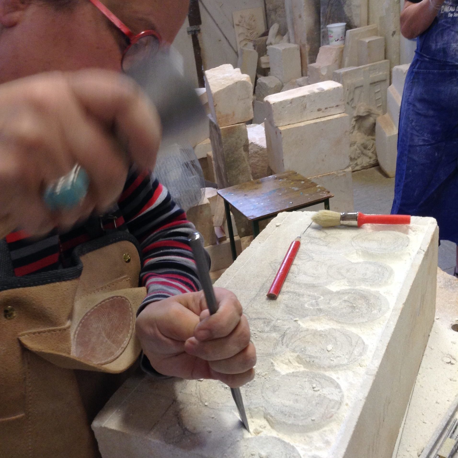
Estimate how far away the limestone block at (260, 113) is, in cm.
588.3
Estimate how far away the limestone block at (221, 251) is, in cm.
296.5
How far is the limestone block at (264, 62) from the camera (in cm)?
612.1
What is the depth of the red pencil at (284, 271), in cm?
113.5
